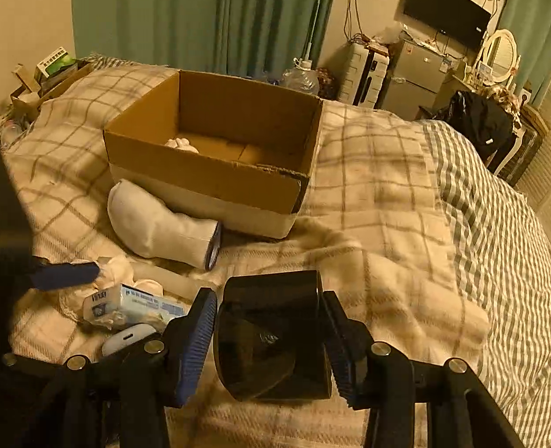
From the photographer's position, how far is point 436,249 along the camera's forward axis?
10.13 inches

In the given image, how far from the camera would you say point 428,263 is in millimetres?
243

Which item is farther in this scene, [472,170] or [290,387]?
[472,170]

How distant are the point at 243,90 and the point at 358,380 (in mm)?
378

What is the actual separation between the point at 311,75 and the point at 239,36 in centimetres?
91.9

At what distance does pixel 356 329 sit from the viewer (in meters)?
0.084

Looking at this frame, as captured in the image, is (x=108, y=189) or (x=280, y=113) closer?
(x=108, y=189)

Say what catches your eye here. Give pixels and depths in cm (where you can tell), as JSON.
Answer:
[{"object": "wall TV", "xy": [444, 5]}, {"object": "round mirror", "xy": [501, 49]}, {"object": "plaid blanket", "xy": [378, 203], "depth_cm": 32.9}, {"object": "small fridge", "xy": [417, 76], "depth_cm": 155.2}, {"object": "checked cover", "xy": [488, 203], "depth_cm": 35.9}, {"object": "open cardboard box", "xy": [202, 177], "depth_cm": 24.4}]

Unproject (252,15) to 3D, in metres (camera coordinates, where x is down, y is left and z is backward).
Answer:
(-1.765, 0.179, -1.790)

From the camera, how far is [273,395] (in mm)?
106

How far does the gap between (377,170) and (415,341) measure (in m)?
0.265

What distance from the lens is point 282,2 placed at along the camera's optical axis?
5.476 feet

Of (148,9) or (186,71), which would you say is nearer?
(186,71)

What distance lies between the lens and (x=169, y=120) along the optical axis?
37.1 cm

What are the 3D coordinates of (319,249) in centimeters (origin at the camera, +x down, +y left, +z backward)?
(2.2, -3.8, -23.0)

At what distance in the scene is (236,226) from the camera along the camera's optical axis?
28.5 centimetres

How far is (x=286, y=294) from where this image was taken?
112mm

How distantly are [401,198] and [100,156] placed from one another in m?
0.403
